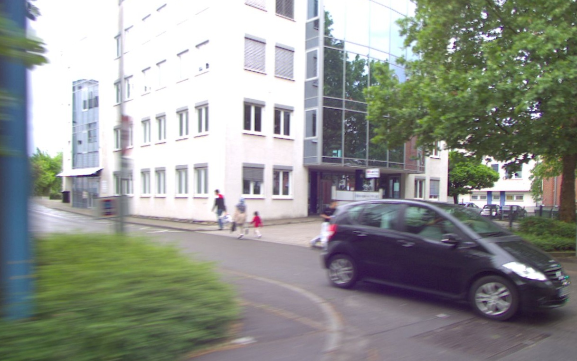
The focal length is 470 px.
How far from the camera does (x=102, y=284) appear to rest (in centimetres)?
466

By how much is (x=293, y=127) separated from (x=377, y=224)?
19.7 metres

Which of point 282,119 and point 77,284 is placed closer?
point 77,284

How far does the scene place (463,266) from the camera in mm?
6739

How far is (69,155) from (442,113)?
2083 inches

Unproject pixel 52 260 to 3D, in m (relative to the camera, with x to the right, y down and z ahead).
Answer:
(-2.96, 0.96, 5.74)

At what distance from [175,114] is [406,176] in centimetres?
1708

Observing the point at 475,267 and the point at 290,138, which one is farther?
the point at 290,138

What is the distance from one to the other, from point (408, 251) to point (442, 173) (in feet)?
107

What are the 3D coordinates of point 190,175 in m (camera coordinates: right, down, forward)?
(-5.53, -0.29, 26.39)

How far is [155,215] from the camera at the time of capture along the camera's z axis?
29470 mm

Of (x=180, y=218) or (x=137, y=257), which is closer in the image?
(x=137, y=257)

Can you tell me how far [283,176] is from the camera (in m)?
28.9

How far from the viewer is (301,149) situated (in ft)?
90.3

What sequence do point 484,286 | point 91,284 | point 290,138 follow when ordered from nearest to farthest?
point 91,284 → point 484,286 → point 290,138

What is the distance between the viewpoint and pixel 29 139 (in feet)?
12.8

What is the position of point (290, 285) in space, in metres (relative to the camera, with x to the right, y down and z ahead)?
(0.04, 1.71, 7.88)

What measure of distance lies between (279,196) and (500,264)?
20155 mm

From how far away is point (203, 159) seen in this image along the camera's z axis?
83.5ft

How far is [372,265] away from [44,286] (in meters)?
5.03

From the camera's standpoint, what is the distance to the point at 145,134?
104 feet

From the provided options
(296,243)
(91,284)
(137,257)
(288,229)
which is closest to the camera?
(91,284)

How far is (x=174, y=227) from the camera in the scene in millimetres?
22569
